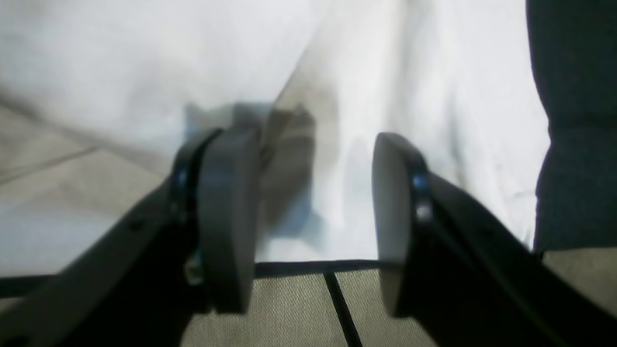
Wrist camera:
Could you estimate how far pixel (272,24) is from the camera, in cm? Around 12.8 centimeters.
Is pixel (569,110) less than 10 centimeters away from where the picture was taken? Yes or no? No.
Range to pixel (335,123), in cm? Looks like 14.2 centimeters.
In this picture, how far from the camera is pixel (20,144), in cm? Maybe 12.4 centimeters.
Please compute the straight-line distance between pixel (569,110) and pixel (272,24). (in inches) Somewhere around 4.5 inches.
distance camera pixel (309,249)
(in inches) Pixel (309,249) sits about 6.1 inches away.
